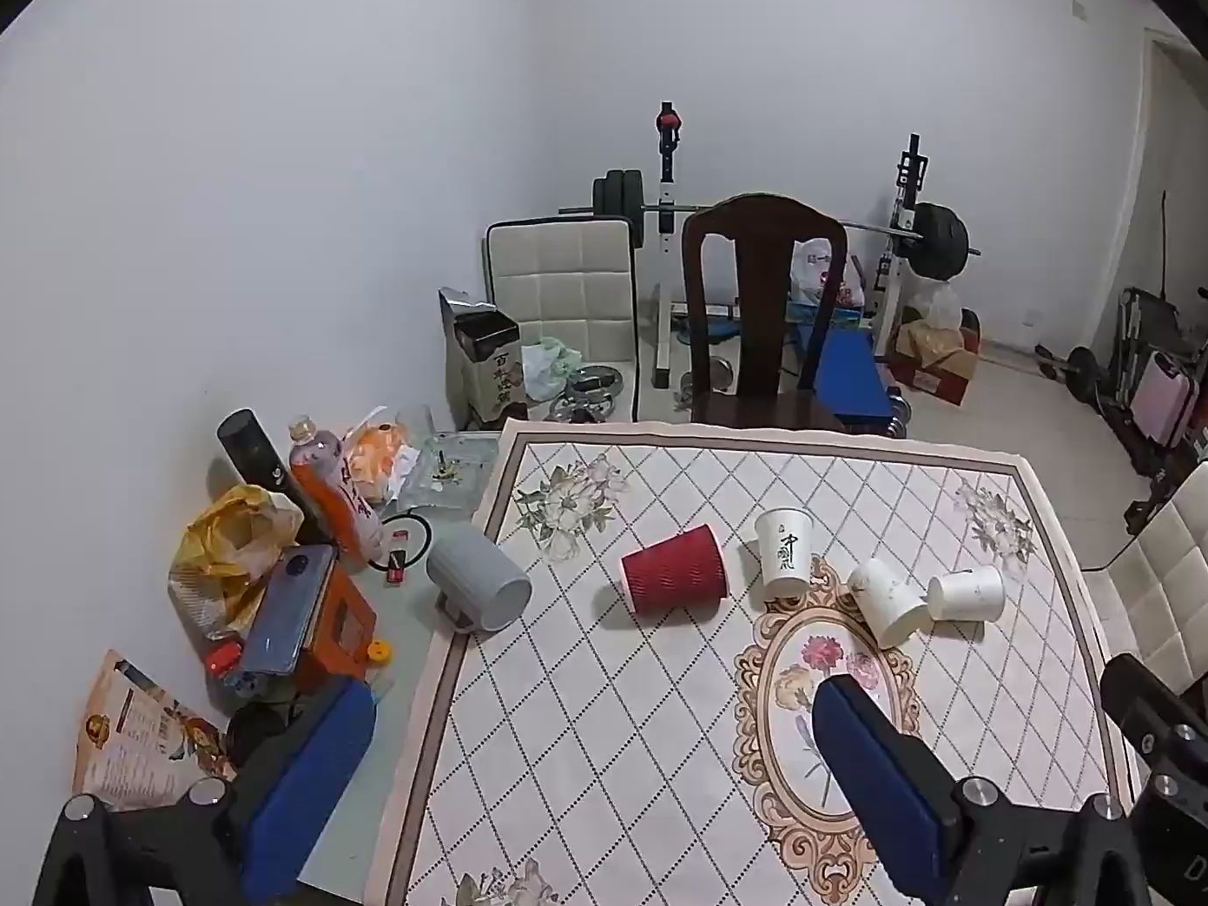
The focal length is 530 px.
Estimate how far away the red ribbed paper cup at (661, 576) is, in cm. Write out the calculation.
Physical span ≈ 10.5 cm
Edges: (625, 586), (721, 561)
Span in pixels = sqrt((721 - 625)^2 + (586 - 561)^2) = 99 px
Distance = focal length * physical span / span in pixels = 530 * 10.5 / 99 = 56.2 cm
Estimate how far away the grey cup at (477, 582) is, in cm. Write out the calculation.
Physical span ≈ 12.6 cm
Edges: (442, 532), (507, 624)
Span in pixels = sqrt((507 - 442)^2 + (624 - 532)^2) = 113 px
Distance = focal length * physical span / span in pixels = 530 * 12.6 / 113 = 59.1 cm
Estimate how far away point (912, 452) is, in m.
0.729
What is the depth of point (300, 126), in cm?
52.6
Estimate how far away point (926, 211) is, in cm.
152.2
